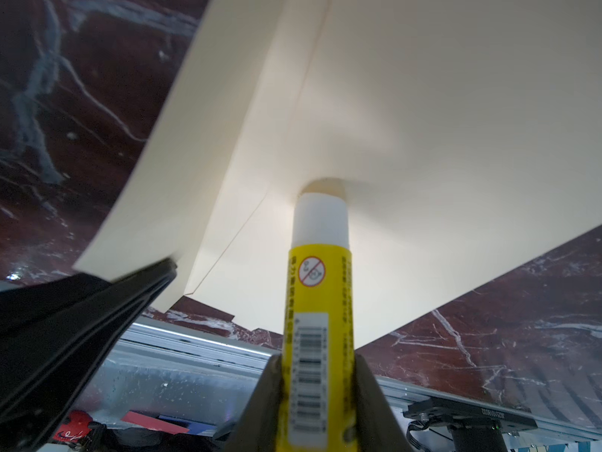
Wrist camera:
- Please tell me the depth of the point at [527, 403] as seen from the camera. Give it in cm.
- 31.3 centimetres from the camera.
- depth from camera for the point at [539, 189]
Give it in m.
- Around 0.097 metres.
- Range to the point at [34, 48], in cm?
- Maybe 8.2 centimetres.
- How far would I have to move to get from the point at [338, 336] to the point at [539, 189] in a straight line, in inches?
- ~3.9 inches
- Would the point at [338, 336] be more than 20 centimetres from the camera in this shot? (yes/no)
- no
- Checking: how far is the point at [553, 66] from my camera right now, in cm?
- The depth is 6.9 centimetres.
